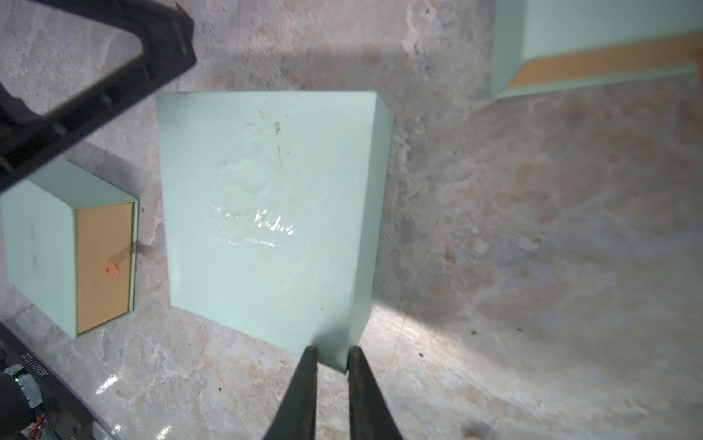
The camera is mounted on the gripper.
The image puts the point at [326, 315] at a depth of 9 centimetres.
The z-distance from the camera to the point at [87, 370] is 24 centimetres.
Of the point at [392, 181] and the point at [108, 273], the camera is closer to the point at [392, 181].
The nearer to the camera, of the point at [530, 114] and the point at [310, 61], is the point at [530, 114].
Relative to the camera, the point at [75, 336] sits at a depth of 16 centimetres.
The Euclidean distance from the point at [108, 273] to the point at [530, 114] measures 25 centimetres.
